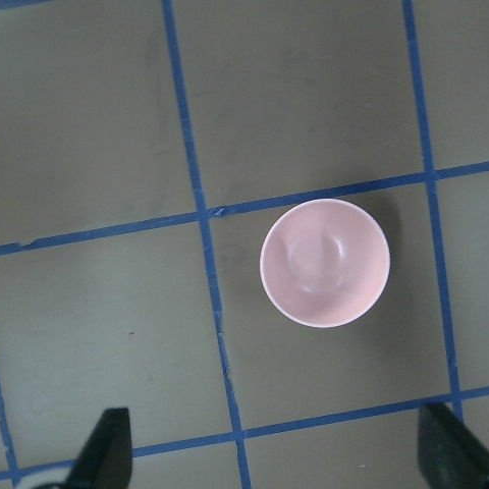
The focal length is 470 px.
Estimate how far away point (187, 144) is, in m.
0.474
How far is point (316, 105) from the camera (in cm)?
47.3
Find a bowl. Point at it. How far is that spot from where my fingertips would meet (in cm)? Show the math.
Where the fingertips would meet: at (271, 416), depth ~ 16.0 cm
Bowl: at (326, 255), depth ~ 48.4 cm
Forward = object depth - fingertip depth = 48.4 - 16.0 = 32.4 cm
Right of the fingertips ~ 8.1 cm
Down from the fingertips ~ -4.9 cm
Straight-line distance = sqrt(forward**2 + right**2 + down**2) = sqrt(32.4**2 + 8.1**2 + (-4.9)**2) = 33.8 cm
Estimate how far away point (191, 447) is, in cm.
50.5
